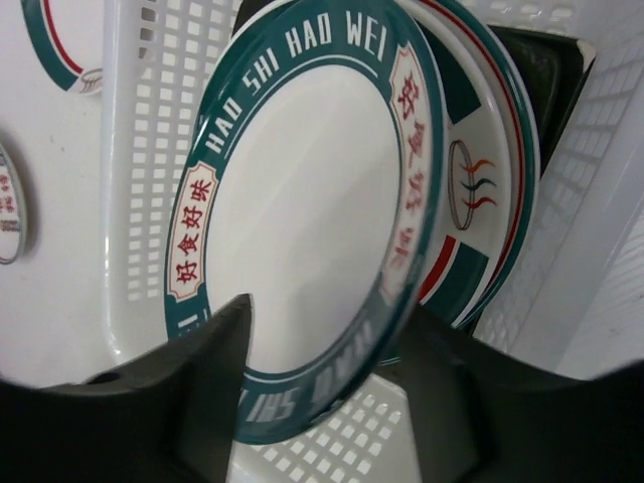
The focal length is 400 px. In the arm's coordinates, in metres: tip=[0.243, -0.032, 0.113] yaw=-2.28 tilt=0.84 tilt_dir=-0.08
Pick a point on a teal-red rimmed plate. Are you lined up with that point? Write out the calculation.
Teal-red rimmed plate: at (472, 192)
Where the gripper would land, going straight down: (430, 248)
Gap right in the picture ≈ 0.041 m
Gap up in the picture ≈ 0.040 m
Picture right, in the arm's axes = (cos(yaw), sin(yaw)) = (cos(-2.28), sin(-2.28)) = (-0.651, -0.759)
Picture up, in the arm's axes = (-sin(yaw), cos(yaw)) = (0.759, -0.651)
Move = gap right × picture right + gap up × picture up = 0.041 × (-0.651, -0.759) + 0.040 × (0.759, -0.651) = (0.004, -0.057) m
New position = tip + move = (0.243, -0.032) + (0.004, -0.057) = (0.247, -0.089) m
Distance to move = √(0.004² + (-0.057)²) = 0.057 m
Lined up (within 0.02 m)? 0.057 ≥ 0.02, so no
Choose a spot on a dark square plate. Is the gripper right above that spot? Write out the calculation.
Dark square plate: at (549, 70)
Where the gripper would land, going straight down: (430, 248)
Gap right in the picture ≈ 0.062 m
Gap up in the picture ≈ 0.091 m
Picture right, in the arm's axes = (cos(yaw), sin(yaw)) = (cos(-2.28), sin(-2.28)) = (-0.651, -0.759)
Picture up, in the arm's axes = (-sin(yaw), cos(yaw)) = (0.759, -0.651)
Move = gap right × picture right + gap up × picture up = 0.062 × (-0.651, -0.759) + 0.091 × (0.759, -0.651) = (0.029, -0.106) m
New position = tip + move = (0.243, -0.032) + (0.029, -0.106) = (0.272, -0.138) m
Distance to move = √(0.029² + (-0.106)²) = 0.110 m
Lined up (within 0.02 m)? 0.110 ≥ 0.02, so no
